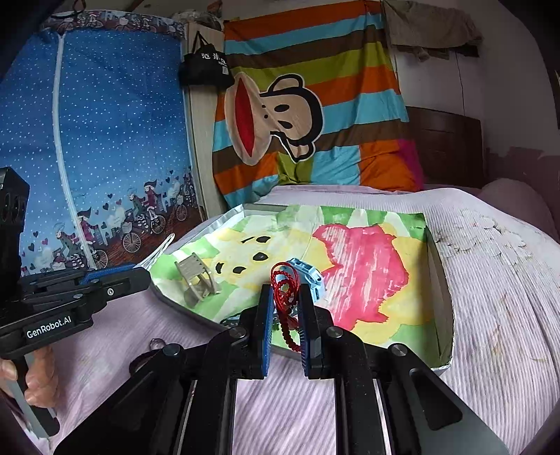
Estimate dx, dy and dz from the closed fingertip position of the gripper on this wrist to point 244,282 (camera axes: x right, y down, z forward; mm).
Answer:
(-49, 24, 143)

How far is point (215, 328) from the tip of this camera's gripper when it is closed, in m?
0.116

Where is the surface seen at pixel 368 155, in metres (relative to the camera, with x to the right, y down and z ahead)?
(0.498, -0.457, 1.098)

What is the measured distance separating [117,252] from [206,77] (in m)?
1.051

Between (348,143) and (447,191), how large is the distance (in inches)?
36.16

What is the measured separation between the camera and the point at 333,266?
28.3 centimetres

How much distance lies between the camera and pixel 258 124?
1.230 metres

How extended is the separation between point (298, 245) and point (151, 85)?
3.549ft

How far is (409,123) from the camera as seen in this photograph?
3.623 feet

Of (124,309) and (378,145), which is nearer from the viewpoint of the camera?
(124,309)

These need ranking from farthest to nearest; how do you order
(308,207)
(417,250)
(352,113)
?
(352,113) > (308,207) > (417,250)

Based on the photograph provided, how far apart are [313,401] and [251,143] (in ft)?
4.340

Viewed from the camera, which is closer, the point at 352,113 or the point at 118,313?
the point at 118,313

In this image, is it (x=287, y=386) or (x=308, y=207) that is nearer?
(x=287, y=386)

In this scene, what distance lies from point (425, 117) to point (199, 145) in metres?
1.538

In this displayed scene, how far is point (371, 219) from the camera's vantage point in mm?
323

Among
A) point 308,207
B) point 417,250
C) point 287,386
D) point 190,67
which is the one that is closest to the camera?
point 287,386

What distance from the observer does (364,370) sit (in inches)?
2.16

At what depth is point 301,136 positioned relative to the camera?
128.1 cm

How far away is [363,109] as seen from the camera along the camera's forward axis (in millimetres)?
1101

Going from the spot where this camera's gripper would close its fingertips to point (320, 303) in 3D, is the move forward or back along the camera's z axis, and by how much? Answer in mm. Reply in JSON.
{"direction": "forward", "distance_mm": 101}

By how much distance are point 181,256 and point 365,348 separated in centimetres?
29.2

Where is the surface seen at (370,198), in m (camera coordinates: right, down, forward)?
(0.183, -0.077, 0.414)

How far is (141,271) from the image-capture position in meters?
0.138

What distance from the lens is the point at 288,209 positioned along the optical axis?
0.384 m

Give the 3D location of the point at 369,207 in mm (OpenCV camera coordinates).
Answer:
(158, -51, 363)

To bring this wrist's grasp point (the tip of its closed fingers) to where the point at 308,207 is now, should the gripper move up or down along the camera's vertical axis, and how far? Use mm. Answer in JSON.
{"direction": "up", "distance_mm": 85}
